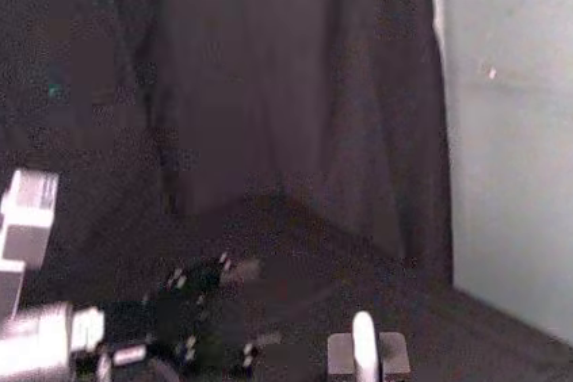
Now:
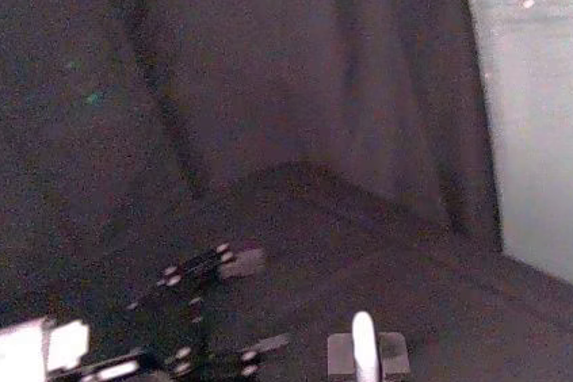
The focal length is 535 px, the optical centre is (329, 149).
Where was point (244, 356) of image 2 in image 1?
[245, 349]
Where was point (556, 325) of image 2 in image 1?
[500, 348]
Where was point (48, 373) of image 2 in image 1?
[70, 350]
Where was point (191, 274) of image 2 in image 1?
[195, 277]
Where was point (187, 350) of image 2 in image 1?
[195, 340]
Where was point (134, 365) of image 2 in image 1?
[144, 351]
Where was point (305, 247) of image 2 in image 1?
[280, 269]
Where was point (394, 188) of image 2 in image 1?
[358, 226]
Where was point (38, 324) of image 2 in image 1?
[64, 306]
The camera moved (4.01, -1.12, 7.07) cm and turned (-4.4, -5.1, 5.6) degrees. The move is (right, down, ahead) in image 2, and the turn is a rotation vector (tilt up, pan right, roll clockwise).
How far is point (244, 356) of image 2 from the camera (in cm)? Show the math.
In image 1: (245, 349)
Lens distortion: small
With the camera's turn undone = (245, 349) rotated by (4.4, 5.1, -5.6) degrees = (312, 307)
Shift in x = 312 - 244 = 68 px
Pixels from centre = 312 - 329 = -17 px
Depth = (focal length × move right - pixels from centre × move ahead) / shift = (535 × 4.01 - (-17) × 7.07) / 68 = (2145.35 - (-120.19)) / 68 = 2265.54 / 68 = 33.3 cm
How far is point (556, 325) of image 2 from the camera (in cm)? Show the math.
In image 1: (500, 348)
Lens distortion: small
With the camera's turn undone = (500, 348) rotated by (4.4, 5.1, -5.6) degrees = (566, 288)
Shift in y = 288 - 325 = -37 px
Pixels from centre = 288 - 149 = 139 px
Depth = (focal length × move down - pixels from centre × move ahead) / shift = (535 × (-1.12) - 139 × 7.07) / (-37) = (-599.2 - 982.73) / (-37) = -1581.93 / (-37) = 42.8 cm
